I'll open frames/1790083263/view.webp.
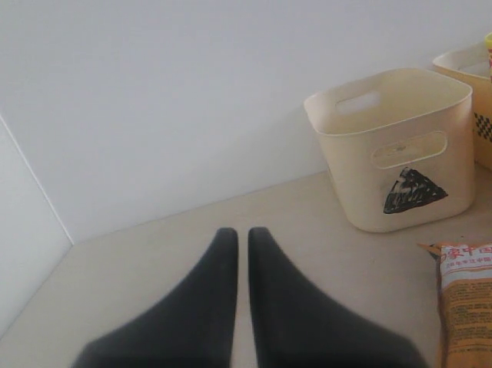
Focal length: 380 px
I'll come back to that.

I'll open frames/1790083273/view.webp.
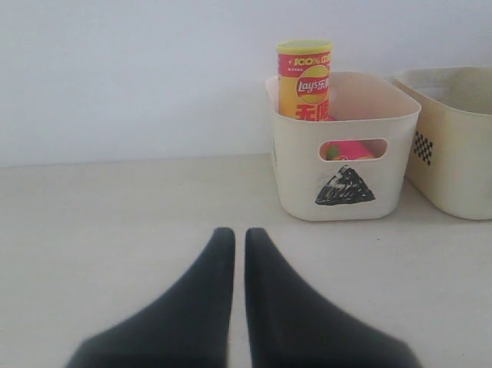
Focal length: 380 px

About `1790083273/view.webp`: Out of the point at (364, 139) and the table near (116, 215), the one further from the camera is the table near (116, 215).
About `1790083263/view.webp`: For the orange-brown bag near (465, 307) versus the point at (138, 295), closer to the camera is the orange-brown bag near (465, 307).
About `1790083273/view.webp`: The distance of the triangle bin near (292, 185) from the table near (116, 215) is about 25.3 centimetres.
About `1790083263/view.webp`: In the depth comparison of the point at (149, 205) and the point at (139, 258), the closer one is the point at (139, 258).
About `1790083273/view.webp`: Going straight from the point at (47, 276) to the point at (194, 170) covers 29.2 centimetres.
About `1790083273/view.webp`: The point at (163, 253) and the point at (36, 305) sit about 13.6 centimetres from each other.
